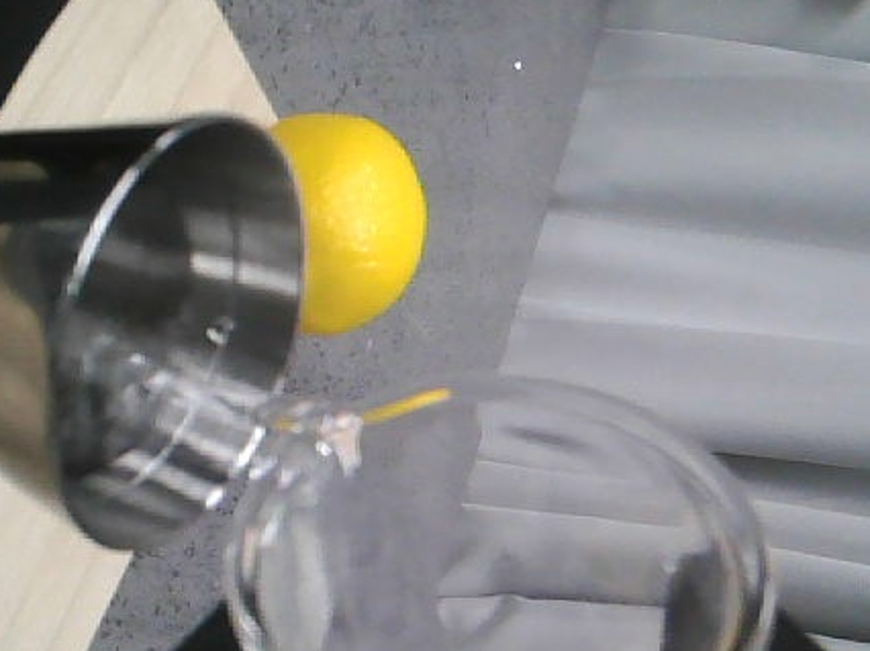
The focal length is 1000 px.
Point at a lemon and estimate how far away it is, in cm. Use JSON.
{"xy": [356, 176], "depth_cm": 30.0}
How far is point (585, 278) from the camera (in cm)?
73.8
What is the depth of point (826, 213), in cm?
72.6
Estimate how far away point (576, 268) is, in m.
0.743
